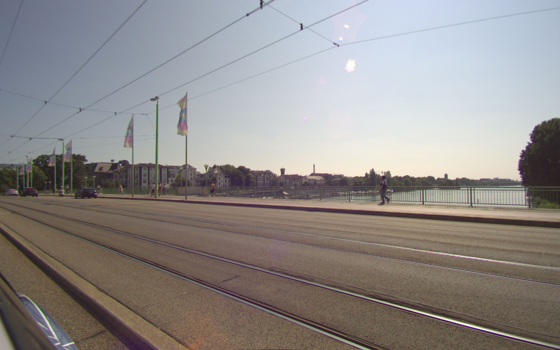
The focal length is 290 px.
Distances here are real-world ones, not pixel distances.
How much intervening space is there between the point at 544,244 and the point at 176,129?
83.9 feet

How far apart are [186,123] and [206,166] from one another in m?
6.69

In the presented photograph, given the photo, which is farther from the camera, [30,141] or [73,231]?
[30,141]

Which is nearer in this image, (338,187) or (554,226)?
(554,226)

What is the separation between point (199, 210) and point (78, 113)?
320 inches

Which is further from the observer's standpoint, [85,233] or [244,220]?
[244,220]

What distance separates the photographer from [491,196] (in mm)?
15612

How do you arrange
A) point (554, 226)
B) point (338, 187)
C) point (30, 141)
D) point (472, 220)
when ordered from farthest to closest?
1. point (30, 141)
2. point (338, 187)
3. point (472, 220)
4. point (554, 226)

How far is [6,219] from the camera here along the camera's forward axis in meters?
12.3

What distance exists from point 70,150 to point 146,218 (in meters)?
52.1

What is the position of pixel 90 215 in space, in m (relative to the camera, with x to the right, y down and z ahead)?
(-8.87, 1.92, 13.95)

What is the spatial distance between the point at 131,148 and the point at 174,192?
732 cm

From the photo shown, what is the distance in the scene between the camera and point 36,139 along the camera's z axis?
78.6 feet

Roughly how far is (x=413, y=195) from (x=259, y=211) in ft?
31.7

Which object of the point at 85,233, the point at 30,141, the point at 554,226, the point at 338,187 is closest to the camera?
the point at 85,233

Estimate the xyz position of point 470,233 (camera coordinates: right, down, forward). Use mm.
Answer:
(5718, 1696, 8528)

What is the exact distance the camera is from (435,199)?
17.5 m

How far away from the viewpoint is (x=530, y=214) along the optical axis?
12140 mm

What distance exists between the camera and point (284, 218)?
12879mm

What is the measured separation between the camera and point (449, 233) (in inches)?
343

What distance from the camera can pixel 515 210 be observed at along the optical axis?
13667 millimetres

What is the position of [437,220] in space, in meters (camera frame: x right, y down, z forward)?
(6.76, 1.91, 12.19)

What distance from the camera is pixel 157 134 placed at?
3166cm
